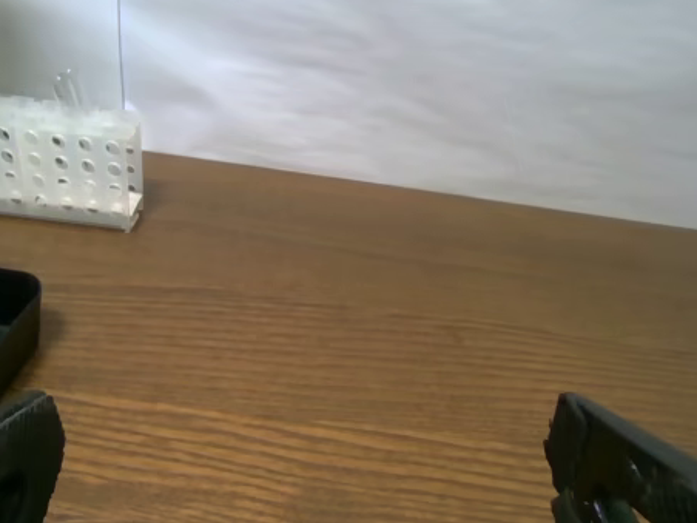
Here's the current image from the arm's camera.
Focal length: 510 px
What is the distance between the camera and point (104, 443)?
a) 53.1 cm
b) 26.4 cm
b
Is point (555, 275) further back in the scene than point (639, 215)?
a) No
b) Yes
a
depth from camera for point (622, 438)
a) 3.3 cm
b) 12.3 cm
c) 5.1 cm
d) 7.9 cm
d
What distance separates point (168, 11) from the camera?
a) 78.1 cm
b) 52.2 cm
b
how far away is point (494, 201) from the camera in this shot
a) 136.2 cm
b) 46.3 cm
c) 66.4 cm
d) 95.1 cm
c
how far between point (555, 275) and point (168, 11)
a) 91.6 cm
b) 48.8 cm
b
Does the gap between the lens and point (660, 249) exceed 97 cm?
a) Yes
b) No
b
